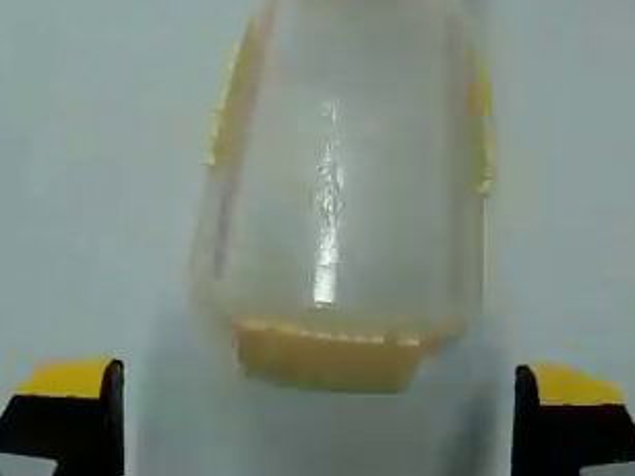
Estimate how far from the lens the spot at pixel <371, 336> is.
6.4 in
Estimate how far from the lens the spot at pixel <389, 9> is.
7.9 in
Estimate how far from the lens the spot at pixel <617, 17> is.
7.9 in
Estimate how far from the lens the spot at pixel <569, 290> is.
6.5 in
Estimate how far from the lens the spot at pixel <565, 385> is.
3.6 in
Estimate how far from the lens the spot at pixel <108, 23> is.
8.1 in
